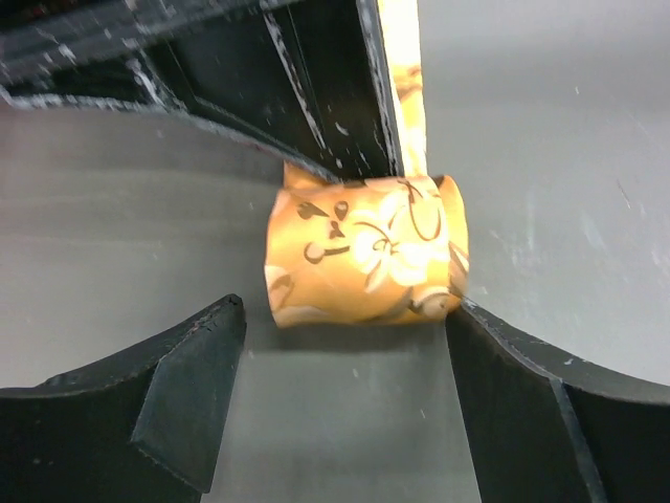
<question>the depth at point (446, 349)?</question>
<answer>About 0.148 metres</answer>
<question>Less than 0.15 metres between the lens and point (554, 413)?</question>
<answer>Yes</answer>
